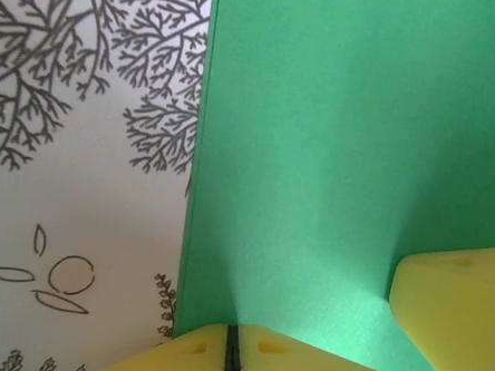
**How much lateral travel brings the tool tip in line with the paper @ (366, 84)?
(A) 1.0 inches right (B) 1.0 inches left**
(A) 1.0 inches right

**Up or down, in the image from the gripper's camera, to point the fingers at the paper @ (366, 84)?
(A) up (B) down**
(A) up

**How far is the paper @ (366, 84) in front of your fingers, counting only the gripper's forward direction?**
0.6 inches

